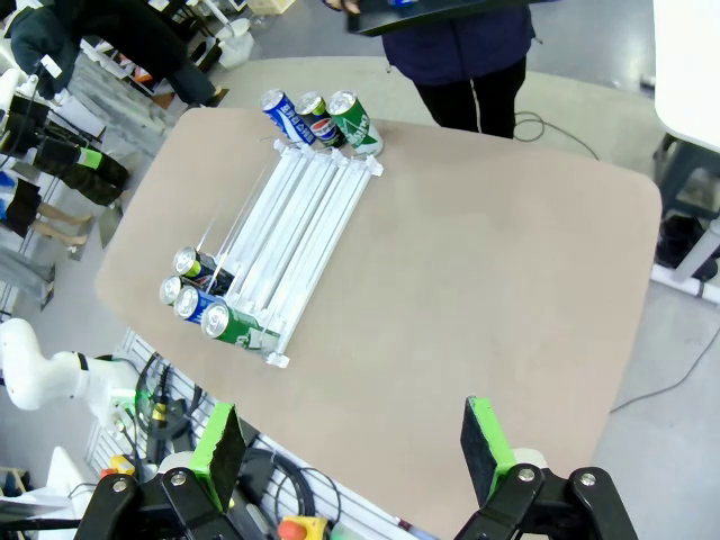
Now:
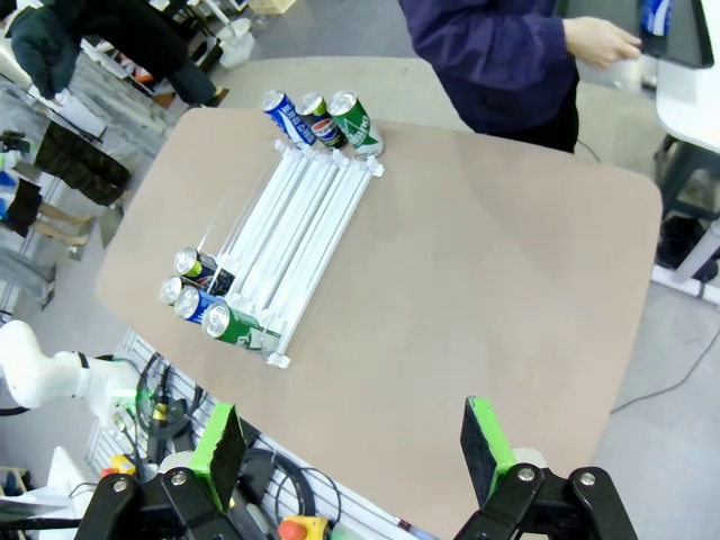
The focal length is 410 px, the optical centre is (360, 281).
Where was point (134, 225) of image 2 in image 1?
[133, 225]
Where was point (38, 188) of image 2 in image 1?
[37, 188]
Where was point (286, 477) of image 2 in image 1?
[285, 477]
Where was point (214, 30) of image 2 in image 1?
[213, 31]
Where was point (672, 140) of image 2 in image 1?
[671, 139]
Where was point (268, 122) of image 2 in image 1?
[267, 121]
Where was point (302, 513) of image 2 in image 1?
[301, 513]
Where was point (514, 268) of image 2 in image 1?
[514, 267]
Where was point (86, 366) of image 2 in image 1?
[85, 366]
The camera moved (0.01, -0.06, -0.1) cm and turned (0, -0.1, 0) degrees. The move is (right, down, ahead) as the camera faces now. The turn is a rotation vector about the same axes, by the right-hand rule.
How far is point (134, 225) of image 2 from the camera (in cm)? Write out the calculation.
In image 1: (133, 225)
Lens distortion: too large to triangulate
Depth by eye ≈ 97.2 cm
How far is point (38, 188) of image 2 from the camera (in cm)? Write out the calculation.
In image 1: (37, 188)
Lens distortion: too large to triangulate
Depth by eye ≈ 234.6 cm
